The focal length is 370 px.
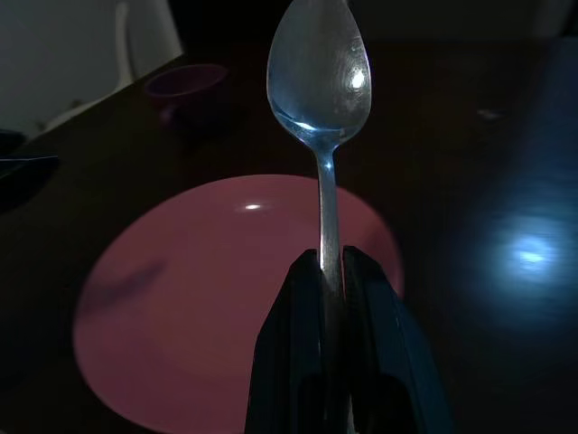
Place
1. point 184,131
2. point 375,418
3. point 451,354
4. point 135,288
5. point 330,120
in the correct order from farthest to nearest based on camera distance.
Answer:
point 184,131 > point 135,288 > point 451,354 > point 330,120 > point 375,418

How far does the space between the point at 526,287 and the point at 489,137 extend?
177mm

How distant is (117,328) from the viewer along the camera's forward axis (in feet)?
0.704

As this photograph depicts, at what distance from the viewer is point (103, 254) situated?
0.850 ft

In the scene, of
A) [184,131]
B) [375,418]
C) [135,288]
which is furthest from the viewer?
[184,131]

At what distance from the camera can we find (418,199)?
0.287 m

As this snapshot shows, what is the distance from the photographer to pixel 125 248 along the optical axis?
26.7 cm

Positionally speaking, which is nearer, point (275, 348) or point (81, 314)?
point (275, 348)

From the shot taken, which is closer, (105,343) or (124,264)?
(105,343)

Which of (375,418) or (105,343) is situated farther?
(105,343)

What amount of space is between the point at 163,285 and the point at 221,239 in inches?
2.04

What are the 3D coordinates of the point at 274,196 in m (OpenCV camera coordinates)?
(-0.013, -0.013, 0.293)

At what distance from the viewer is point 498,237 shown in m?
0.249

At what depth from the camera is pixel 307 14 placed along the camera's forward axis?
0.126 metres

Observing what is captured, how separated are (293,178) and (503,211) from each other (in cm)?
16.0

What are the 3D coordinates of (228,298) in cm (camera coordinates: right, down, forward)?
(-3.9, 5.4, 22.7)

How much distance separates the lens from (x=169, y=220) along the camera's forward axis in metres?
0.290

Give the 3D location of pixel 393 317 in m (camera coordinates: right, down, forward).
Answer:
(0.021, 0.022, 0.074)

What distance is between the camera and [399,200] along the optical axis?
0.949ft

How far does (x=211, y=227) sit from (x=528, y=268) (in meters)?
0.217

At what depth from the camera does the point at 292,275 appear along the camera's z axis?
8.8 cm

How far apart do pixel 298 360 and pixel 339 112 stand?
92mm

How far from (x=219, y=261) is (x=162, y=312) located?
0.049 m
